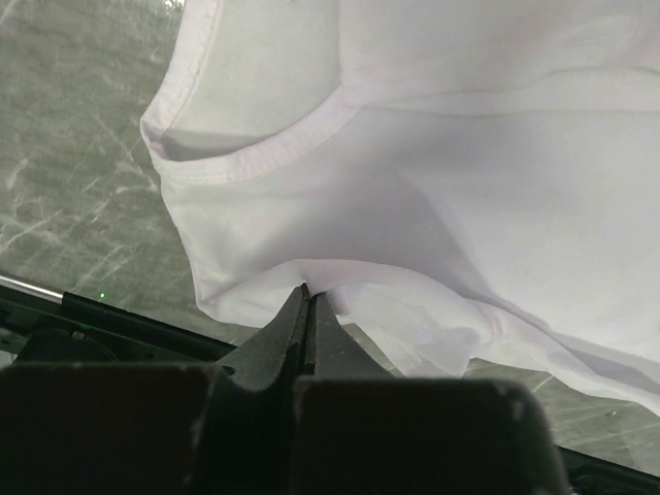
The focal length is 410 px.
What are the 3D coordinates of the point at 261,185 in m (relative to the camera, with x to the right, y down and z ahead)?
(-0.035, -0.034, 0.212)

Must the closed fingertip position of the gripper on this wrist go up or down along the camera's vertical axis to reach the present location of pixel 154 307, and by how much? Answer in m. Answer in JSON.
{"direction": "down", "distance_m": 0.024}

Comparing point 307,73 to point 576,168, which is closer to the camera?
point 307,73

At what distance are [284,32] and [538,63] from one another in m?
0.108

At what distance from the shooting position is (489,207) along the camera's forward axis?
0.720 feet

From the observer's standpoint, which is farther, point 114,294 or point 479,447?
point 114,294

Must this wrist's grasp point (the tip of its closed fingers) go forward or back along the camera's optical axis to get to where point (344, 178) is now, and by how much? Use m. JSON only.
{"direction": "forward", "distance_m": 0.061}

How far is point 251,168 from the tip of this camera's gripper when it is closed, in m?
0.085

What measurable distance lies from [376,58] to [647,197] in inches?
6.39

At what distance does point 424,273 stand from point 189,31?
17.8cm

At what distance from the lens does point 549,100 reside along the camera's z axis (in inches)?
7.10

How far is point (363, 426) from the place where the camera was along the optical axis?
31mm

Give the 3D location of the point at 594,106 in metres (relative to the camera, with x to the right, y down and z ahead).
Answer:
(0.121, -0.065, 0.181)

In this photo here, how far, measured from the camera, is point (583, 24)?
0.520 ft

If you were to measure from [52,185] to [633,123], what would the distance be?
29.7cm

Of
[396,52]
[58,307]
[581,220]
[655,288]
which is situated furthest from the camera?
[58,307]

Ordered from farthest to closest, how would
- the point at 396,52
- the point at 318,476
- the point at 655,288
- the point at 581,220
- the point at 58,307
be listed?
the point at 58,307 > the point at 655,288 > the point at 581,220 > the point at 396,52 > the point at 318,476

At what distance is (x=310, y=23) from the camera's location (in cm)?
16.2

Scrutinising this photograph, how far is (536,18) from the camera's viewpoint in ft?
0.519

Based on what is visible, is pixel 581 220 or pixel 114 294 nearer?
pixel 581 220

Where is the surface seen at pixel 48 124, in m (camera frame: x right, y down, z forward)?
(-0.138, -0.062, 0.197)

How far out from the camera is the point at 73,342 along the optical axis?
0.917 ft

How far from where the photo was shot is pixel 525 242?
0.764ft

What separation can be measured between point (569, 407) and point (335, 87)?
35.0 cm

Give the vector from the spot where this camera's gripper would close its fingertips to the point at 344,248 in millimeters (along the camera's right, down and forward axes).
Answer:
(16, -19, 90)

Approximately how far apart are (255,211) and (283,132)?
5.1cm

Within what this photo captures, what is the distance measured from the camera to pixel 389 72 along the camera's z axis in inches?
6.78
